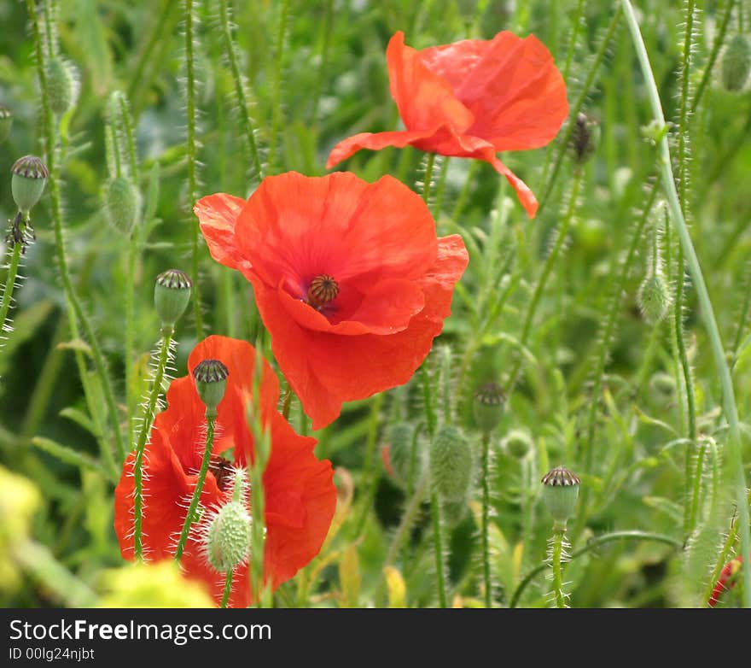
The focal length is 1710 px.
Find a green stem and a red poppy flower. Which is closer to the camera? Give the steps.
Green stem: at (143, 443), depth: about 41.8 cm
Red poppy flower: at (338, 279), depth: about 47.5 cm
Comparison: 41.8 < 47.5
Closer to the camera: green stem
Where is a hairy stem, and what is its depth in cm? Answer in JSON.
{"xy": [197, 489], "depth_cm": 41.0}
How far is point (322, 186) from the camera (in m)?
0.459
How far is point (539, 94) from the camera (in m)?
0.506
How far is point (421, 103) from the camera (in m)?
0.487
